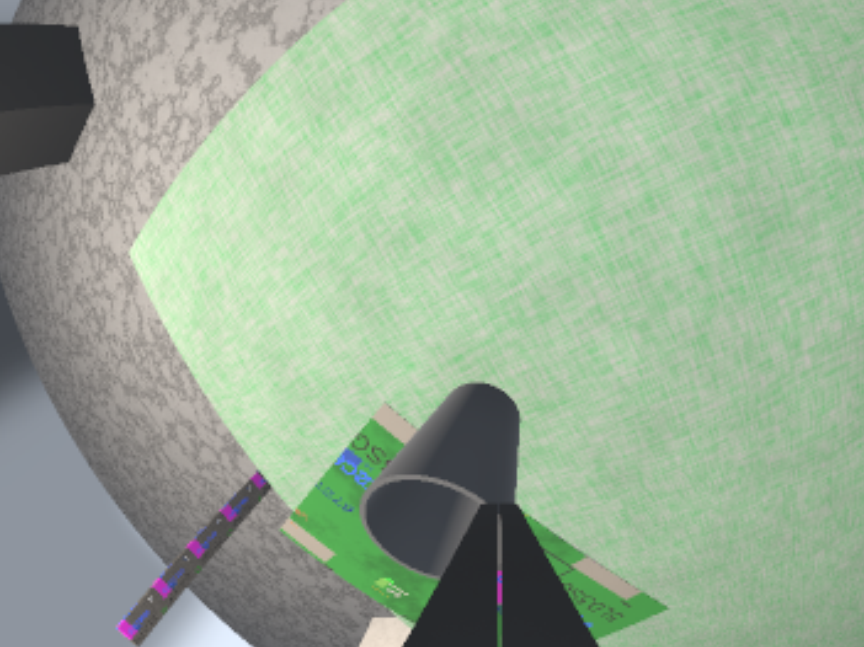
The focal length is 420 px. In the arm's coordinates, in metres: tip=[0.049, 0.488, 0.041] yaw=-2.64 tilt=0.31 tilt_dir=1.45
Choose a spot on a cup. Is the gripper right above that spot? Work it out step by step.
Cup: pixel (456, 461)
Where the gripper would land: (536, 358)
Gap right in the image ≈ -0.027 m
Gap up in the image ≈ -0.012 m
Image right, in the arm's axes = (cos(yaw), sin(yaw)) = (cos(-2.64), sin(-2.64)) = (-0.877, -0.481)
Image up, in the arm's axes = (-sin(yaw), cos(yaw)) = (0.481, -0.877)
Move = gap right × image right + gap up × image up = -0.027 × (-0.877, -0.481) + (-0.012) × (0.481, -0.877) = (0.018, 0.024) m
New position = tip + move = (0.049, 0.488) + (0.018, 0.024) = (0.067, 0.512) m
Length of the move = √(0.018² + 0.024²) = 0.030 m
Lined up (within 0.02 m)? 0.030 ≥ 0.02, so no
